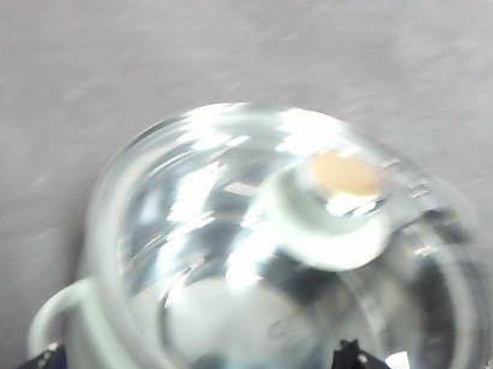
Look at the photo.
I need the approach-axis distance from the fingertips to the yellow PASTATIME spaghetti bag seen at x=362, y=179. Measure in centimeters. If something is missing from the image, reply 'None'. None
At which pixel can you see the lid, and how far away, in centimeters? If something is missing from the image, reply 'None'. x=288, y=288, 44.9 cm
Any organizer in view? no
